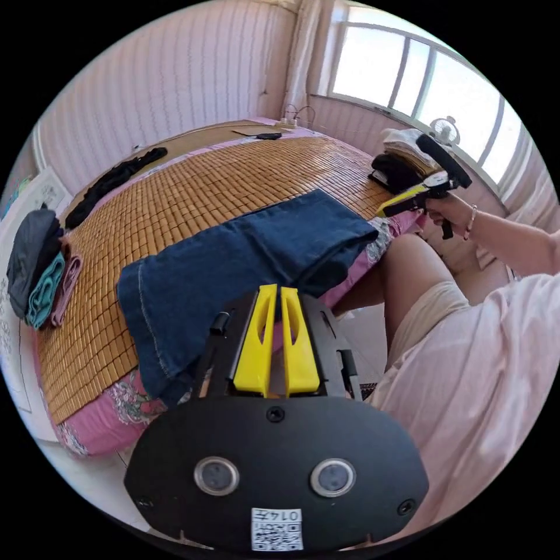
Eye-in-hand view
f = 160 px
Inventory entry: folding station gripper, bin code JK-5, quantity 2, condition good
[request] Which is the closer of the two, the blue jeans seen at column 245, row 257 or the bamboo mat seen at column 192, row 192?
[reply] The blue jeans.
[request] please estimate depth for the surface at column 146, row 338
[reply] 23.4 centimetres.
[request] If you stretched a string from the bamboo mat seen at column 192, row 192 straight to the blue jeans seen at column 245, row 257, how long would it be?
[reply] 42.6 centimetres.
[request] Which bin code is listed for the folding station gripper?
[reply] JK-5
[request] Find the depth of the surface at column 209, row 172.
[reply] 60.0 centimetres.
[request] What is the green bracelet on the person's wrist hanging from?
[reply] The bracelet isn't green; it's pale pinkish-white and worn on the wrist.
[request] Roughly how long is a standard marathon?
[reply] About 42.2 kilometres
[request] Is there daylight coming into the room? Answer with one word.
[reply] Yes
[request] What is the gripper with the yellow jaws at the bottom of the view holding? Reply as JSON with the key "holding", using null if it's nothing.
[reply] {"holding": null}
